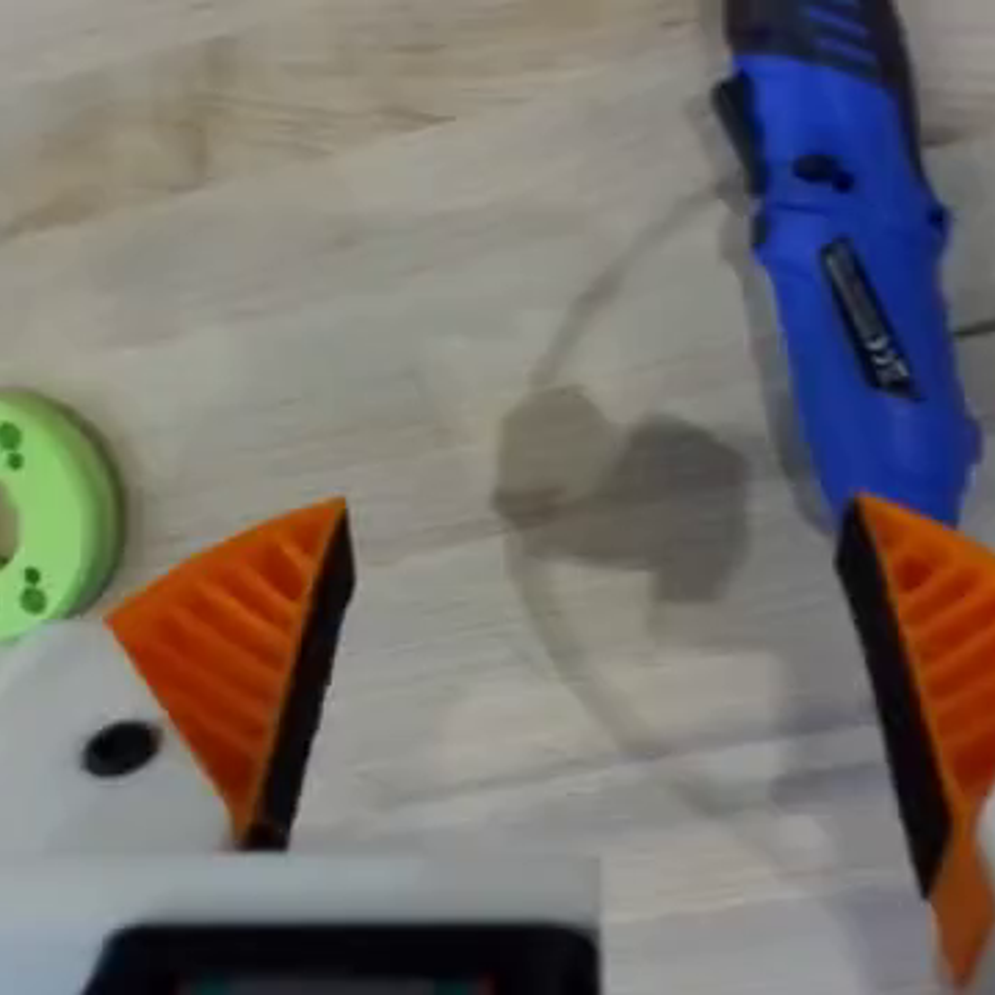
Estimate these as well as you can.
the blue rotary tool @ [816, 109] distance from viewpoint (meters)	0.281
